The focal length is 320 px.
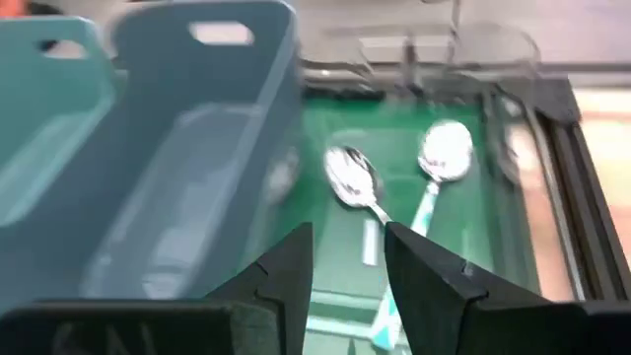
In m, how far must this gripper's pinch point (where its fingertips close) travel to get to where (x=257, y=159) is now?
0.099

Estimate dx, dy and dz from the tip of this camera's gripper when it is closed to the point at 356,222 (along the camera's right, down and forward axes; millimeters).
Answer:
(21, 16, 159)

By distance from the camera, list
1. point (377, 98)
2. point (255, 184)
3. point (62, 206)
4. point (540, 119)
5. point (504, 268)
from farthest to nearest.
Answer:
1. point (377, 98)
2. point (540, 119)
3. point (62, 206)
4. point (504, 268)
5. point (255, 184)

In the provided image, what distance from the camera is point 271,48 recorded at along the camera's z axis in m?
0.281

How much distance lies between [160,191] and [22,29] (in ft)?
0.716

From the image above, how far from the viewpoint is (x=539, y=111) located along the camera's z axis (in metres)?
0.286

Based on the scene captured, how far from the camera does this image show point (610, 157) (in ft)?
0.862

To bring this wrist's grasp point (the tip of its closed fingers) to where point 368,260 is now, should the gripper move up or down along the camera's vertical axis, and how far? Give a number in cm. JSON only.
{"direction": "down", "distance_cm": 4.3}

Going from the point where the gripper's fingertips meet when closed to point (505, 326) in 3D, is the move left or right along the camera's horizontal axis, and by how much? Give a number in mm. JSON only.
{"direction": "right", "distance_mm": 18}

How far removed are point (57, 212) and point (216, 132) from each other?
15.7 cm

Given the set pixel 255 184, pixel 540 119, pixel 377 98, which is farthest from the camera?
pixel 377 98

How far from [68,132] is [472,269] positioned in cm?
47.7

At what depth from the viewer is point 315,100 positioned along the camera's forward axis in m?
0.357

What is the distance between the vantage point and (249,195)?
190 millimetres

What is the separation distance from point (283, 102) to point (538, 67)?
0.249 metres

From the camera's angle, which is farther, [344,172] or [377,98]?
[377,98]

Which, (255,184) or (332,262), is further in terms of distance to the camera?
(332,262)

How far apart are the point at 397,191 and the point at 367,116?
95mm

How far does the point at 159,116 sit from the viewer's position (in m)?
0.334

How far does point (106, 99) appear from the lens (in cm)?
29.0

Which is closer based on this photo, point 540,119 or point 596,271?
point 596,271

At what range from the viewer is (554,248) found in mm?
227

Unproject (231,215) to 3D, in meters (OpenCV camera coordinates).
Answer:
(-0.046, 0.018, 0.168)

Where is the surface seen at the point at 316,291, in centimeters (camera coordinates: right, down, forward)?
(-0.1, 8.3, 24.1)

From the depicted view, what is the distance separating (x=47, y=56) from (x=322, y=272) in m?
0.371

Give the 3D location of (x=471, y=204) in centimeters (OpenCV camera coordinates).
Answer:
(12.6, 1.9, 26.2)

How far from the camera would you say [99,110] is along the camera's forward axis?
0.284 meters
